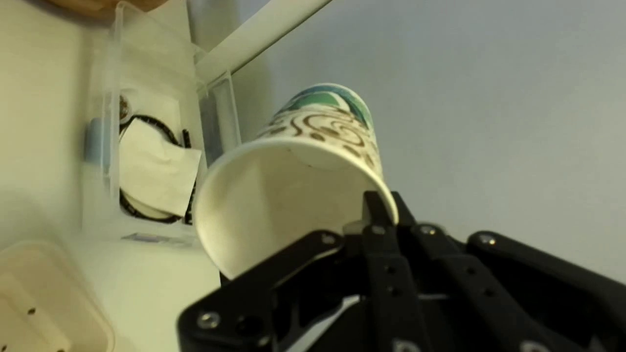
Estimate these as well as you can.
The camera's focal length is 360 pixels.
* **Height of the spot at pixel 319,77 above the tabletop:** 22 cm
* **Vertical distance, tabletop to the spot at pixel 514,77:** 49 cm
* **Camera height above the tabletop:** 44 cm
